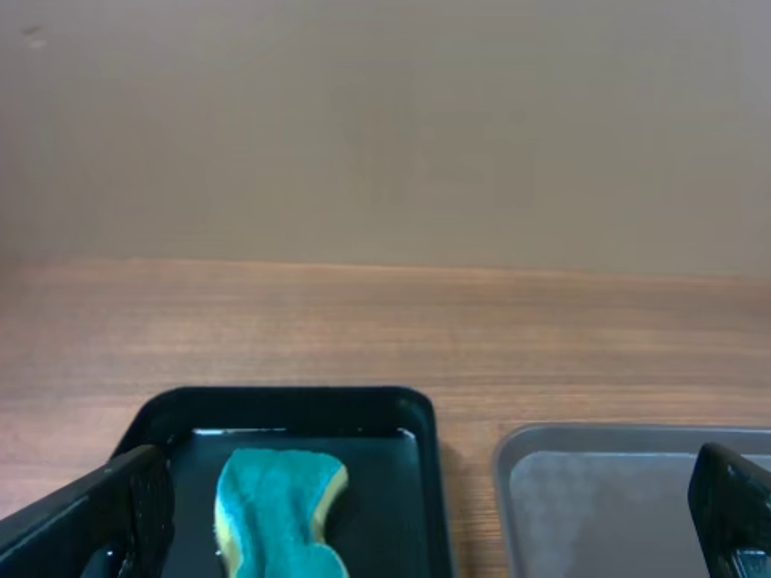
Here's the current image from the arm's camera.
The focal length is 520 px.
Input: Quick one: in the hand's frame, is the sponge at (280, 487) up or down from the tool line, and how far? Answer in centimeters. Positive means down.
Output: 15.1
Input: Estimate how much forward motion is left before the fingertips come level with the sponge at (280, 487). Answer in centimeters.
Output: 13.8
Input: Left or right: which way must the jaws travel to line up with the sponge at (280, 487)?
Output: left
